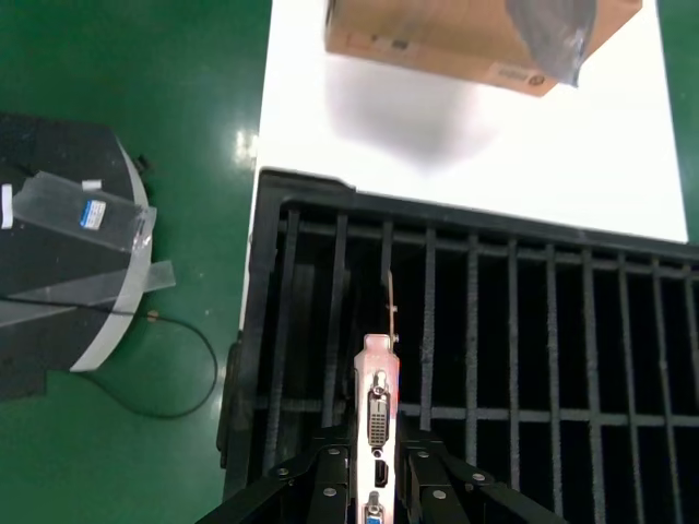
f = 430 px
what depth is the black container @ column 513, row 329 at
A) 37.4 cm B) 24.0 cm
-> A
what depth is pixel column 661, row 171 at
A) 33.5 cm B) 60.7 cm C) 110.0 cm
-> B
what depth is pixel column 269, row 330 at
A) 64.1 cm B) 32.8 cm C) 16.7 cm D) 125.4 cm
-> B
